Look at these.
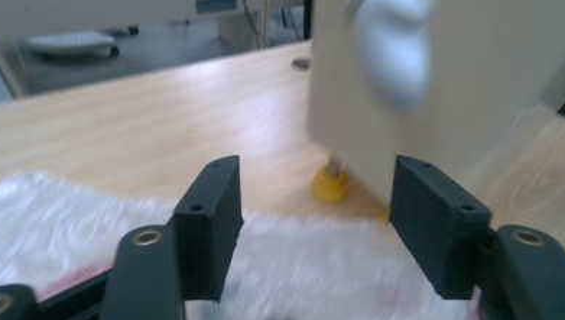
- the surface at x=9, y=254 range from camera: 248 mm
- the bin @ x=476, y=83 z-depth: 181 mm
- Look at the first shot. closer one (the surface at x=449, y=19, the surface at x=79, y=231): the surface at x=449, y=19
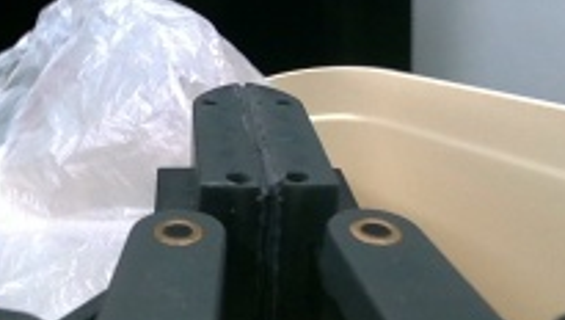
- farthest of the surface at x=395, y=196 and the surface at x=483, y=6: the surface at x=483, y=6
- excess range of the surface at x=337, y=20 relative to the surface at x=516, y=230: 1439 mm
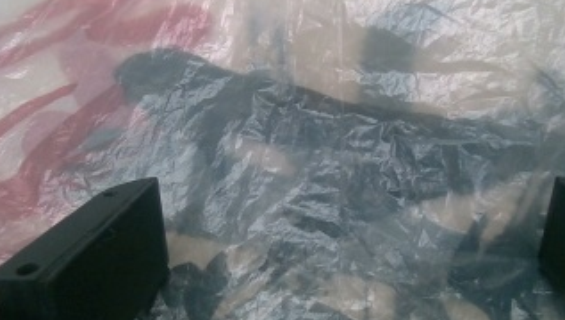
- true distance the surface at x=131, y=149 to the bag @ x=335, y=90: 72 mm
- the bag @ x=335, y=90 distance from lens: 134 mm
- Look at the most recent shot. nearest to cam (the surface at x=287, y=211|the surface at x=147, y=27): the surface at x=287, y=211
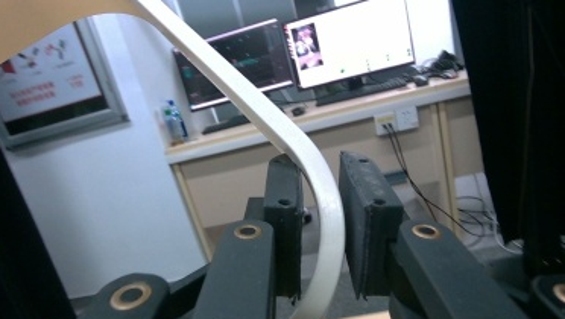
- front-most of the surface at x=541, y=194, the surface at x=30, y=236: the surface at x=541, y=194
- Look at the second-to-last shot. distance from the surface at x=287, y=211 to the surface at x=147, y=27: 91 mm
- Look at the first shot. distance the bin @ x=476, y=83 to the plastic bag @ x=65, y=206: 340 mm
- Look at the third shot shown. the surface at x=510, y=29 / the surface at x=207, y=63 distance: 111 mm
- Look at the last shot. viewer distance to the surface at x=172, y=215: 1603 mm
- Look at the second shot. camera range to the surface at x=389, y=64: 1724 mm
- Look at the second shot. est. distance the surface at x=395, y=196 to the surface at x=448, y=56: 1716 mm
